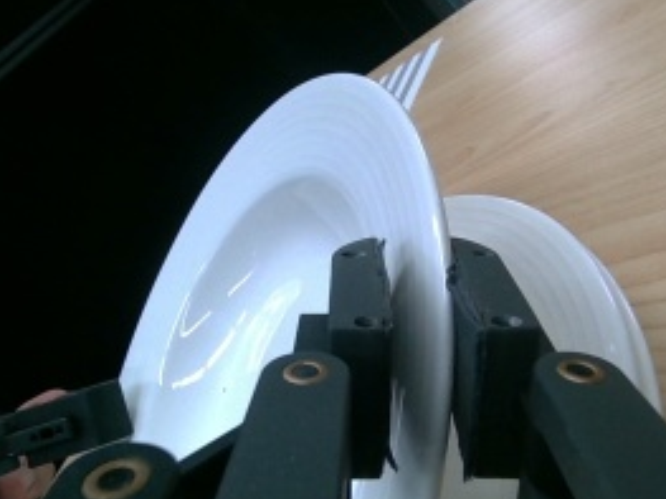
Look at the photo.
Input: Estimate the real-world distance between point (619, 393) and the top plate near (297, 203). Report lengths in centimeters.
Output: Roughly 14.5 cm.
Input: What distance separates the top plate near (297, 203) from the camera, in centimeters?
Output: Roughly 19.7 cm.
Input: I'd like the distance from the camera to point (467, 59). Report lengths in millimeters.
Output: Roughly 414 mm.
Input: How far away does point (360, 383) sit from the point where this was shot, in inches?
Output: Roughly 3.1 in.
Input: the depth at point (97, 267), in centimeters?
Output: Roughly 122.2 cm.
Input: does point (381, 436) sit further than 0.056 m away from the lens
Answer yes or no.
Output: Yes.
